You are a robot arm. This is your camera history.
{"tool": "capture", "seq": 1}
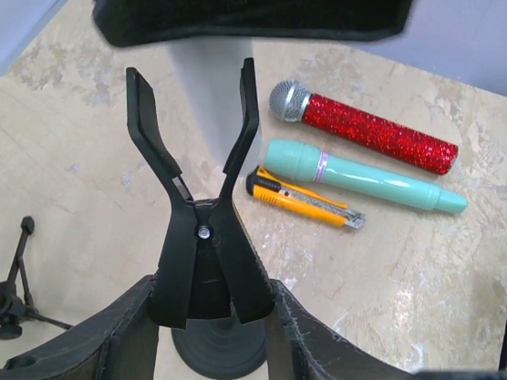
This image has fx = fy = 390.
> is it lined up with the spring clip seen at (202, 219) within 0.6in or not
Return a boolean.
false
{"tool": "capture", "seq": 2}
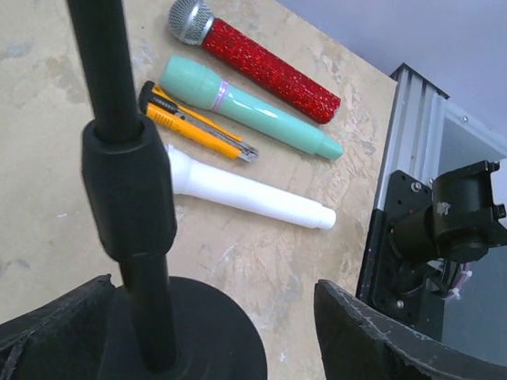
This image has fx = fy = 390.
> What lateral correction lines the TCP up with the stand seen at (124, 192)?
left: 0.8in
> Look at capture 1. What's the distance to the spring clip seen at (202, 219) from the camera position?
4.8in
